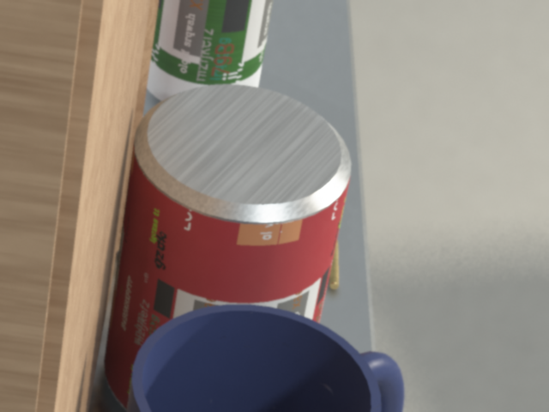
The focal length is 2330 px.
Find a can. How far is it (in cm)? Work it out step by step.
Position in the image: (224, 214)
Opposite edges: (120, 239), (330, 267)
Size in the image = sqrt((330 - 120)**2 + (267 - 239)**2) = 212 px
True size ~ 7.3 cm
Depth = focal length * true size / size in the image = 2330 * 7.3 / 212 = 80.2 cm
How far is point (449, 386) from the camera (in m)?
2.140
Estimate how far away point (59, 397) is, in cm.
53.9
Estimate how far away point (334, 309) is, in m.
0.894
